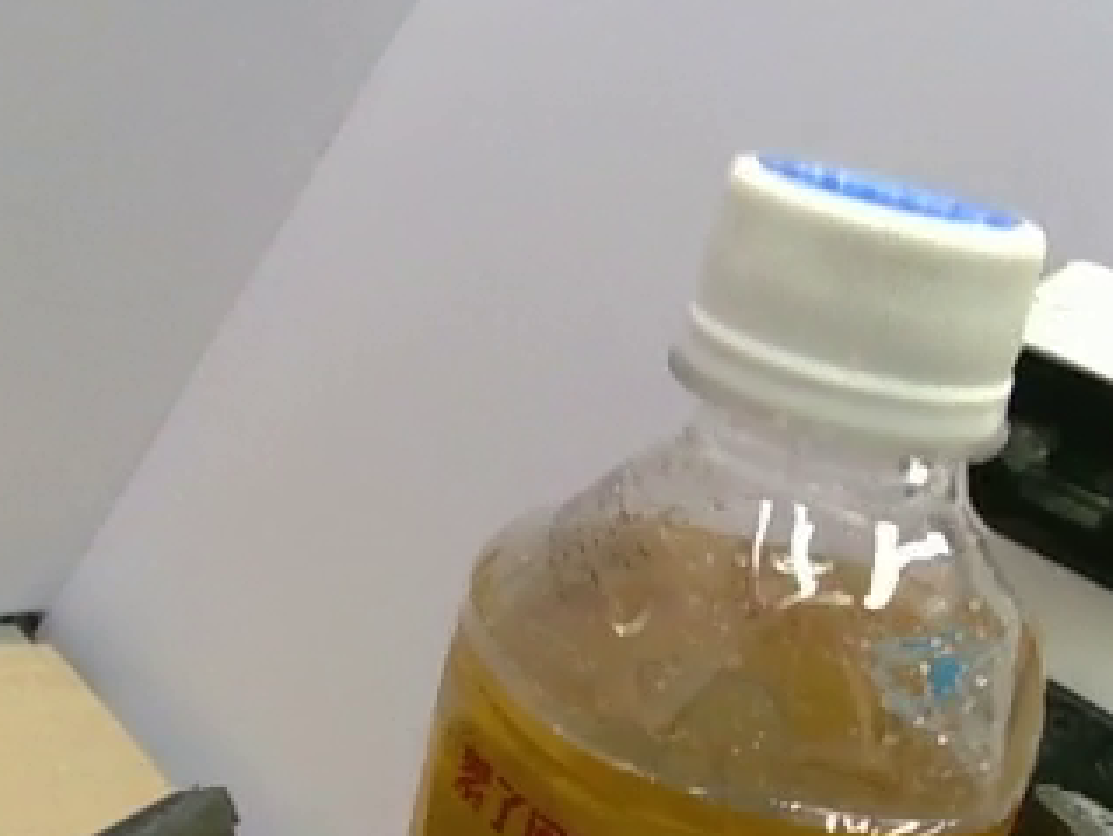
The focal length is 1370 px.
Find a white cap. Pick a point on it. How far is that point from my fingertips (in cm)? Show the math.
Where the fingertips would meet: at (622, 831), depth ≈ 14.8 cm
White cap: at (859, 306), depth ≈ 11.3 cm
Ahead = object depth − fingertip depth = 11.3 − 14.8 = -3.5 cm
Right of the fingertips ≈ 2.2 cm
Down from the fingertips ≈ -4.9 cm
Total distance = √(ahead² + right² + down²) = √((-3.5)² + 2.2² + (-4.9)²) = 6.4 cm
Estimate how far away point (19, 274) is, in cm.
69.5
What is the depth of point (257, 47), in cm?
71.5
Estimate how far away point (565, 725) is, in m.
0.114
